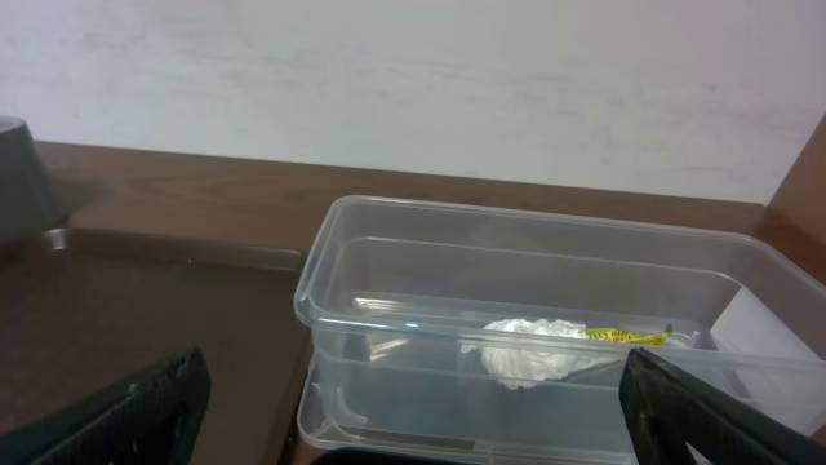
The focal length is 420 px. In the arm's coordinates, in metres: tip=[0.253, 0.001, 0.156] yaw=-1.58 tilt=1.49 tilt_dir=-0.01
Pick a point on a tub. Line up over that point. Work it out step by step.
Tub: at (387, 246)
Going straight down, the gripper lands: below the picture
Gap right in the picture ≈ -0.015 m
Gap up in the picture ≈ 0.210 m
Picture right, in the arm's axes = (cos(yaw), sin(yaw)) = (cos(-1.58), sin(-1.58)) = (-0.009, -1.000)
Picture up, in the arm's axes = (-sin(yaw), cos(yaw)) = (1.000, -0.009)
Move = gap right × picture right + gap up × picture up = -0.015 × (-0.009, -1.000) + 0.210 × (1.000, -0.009) = (0.210, 0.013) m
New position = tip + move = (0.253, 0.001) + (0.210, 0.013) = (0.463, 0.014) m
Distance to move = √(0.210² + 0.013²) = 0.210 m
Already lined up (within 0.02 m)? 0.210 ≥ 0.02, so no
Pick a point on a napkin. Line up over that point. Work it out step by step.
Napkin: at (529, 349)
Going straight down, the gripper lands: below the picture
Gap right in the picture ≈ 0.060 m
Gap up in the picture ≈ 0.083 m
Picture right, in the arm's axes = (cos(yaw), sin(yaw)) = (cos(-1.58), sin(-1.58)) = (-0.009, -1.000)
Picture up, in the arm's axes = (-sin(yaw), cos(yaw)) = (1.000, -0.009)
Move = gap right × picture right + gap up × picture up = 0.060 × (-0.009, -1.000) + 0.083 × (1.000, -0.009) = (0.082, -0.061) m
New position = tip + move = (0.253, 0.001) + (0.082, -0.061) = (0.335, -0.060) m
Distance to move = √(0.082² + (-0.061)²) = 0.102 m
Already lined up (within 0.02 m)? 0.102 ≥ 0.02, so no
